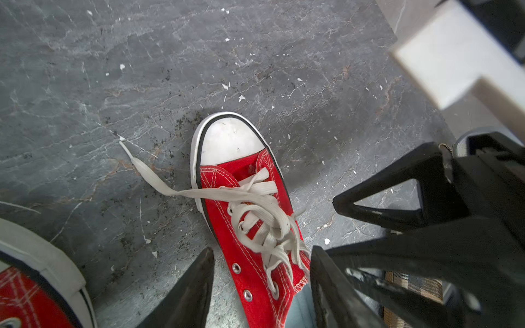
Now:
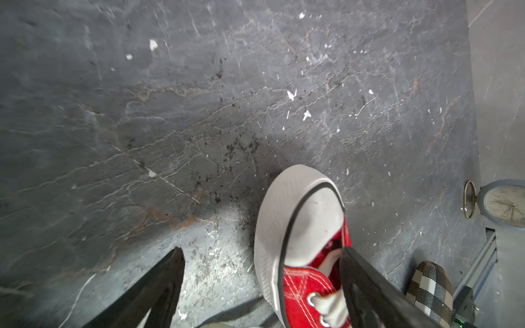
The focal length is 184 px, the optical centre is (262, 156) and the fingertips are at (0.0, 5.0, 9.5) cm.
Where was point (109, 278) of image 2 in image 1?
[90, 205]
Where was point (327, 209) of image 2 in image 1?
[239, 133]
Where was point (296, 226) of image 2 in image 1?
[206, 137]
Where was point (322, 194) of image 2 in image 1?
[230, 120]
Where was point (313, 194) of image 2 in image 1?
[221, 119]
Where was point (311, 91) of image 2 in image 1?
[242, 83]
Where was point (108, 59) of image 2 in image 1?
[94, 76]
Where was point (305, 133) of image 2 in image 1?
[241, 110]
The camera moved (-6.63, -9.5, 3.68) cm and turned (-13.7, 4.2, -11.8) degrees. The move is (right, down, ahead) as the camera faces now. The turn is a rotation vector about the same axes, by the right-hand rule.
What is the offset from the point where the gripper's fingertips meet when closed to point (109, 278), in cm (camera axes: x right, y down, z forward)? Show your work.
Same point in image 1: (90, 205)
Lens distortion: small
Without the rotation = (90, 205) rotated by (13.7, -4.2, 11.8) degrees = (63, 123)
Shift in y = 123 - 278 = -155 px
Pixels from centre = 123 - 156 = -33 px
Depth = (focal length * move down - pixels from centre * move ahead) / shift = (184 * (-9.5) - (-33) * 3.68) / (-155) = (-1748 - (-121.44)) / (-155) = -1626.56 / (-155) = 10.5 cm
Right of the camera ≈ -8.7 cm
Down from the camera ≈ 6.5 cm
Offset = (right, down, depth) - fingertips = (-8.7, 6.5, 10.5) - (0.0, 5.0, 9.5) = (-8.7, 1.5, 1.0) cm
Between the fingers? no
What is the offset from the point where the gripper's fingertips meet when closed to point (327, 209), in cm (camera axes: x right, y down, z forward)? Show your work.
Same point in image 1: (239, 133)
Lens distortion: small
Without the rotation = (239, 133) rotated by (13.7, -4.2, 11.8) degrees = (234, 80)
Shift in y = 80 - 209 = -129 px
Pixels from centre = 80 - 156 = -76 px
Depth = (focal length * move down - pixels from centre * move ahead) / shift = (184 * (-9.5) - (-76) * 3.68) / (-129) = (-1748 - (-279.68)) / (-129) = -1468.32 / (-129) = 11.4 cm
Right of the camera ≈ 4.1 cm
Down from the camera ≈ 3.1 cm
Offset = (right, down, depth) - fingertips = (4.1, 3.1, 11.4) - (0.0, 5.0, 9.5) = (4.1, -1.9, 1.9) cm
Between the fingers? no
